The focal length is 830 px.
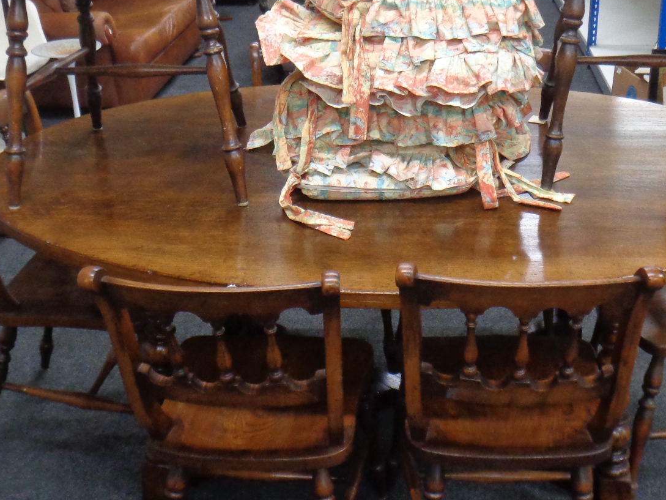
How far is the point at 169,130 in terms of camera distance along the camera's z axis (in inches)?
76.4

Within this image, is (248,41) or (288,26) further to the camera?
(248,41)

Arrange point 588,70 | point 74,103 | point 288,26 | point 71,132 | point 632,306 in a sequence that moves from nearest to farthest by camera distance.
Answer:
1. point 632,306
2. point 288,26
3. point 71,132
4. point 74,103
5. point 588,70

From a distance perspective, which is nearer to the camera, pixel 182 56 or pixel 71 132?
pixel 71 132

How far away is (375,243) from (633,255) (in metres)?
0.42

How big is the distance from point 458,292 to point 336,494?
83cm

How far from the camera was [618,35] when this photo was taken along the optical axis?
436cm

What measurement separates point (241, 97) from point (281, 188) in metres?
0.51

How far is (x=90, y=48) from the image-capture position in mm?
1984

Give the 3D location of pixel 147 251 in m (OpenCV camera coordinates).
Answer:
(-0.31, 0.00, 1.41)

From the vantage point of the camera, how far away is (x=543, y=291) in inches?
44.7

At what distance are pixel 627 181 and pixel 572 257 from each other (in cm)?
34

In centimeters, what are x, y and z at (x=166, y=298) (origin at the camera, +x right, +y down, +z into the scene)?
(-23, 7, 120)

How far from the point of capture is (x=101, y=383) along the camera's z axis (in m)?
2.10

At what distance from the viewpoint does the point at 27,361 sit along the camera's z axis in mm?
2360

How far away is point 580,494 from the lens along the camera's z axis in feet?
4.75

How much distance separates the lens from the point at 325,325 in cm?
122

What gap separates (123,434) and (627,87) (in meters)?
2.24

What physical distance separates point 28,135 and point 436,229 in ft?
3.66

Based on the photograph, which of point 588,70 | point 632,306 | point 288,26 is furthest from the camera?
point 588,70

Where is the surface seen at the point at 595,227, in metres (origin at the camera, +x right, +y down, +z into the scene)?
(0.46, -0.04, 1.42)

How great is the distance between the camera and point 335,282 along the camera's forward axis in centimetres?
112

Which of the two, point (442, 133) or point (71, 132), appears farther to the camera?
point (71, 132)
